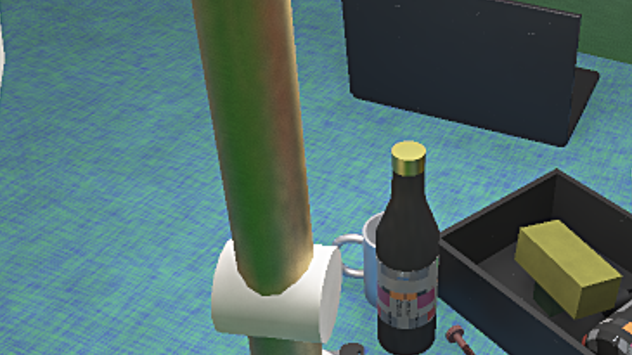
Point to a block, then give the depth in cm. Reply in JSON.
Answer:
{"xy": [567, 269], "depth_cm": 80.7}

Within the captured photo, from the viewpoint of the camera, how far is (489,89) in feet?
3.684

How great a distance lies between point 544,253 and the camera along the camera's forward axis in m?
0.834

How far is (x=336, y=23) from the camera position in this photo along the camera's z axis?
146.8cm

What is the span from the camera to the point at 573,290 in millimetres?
795
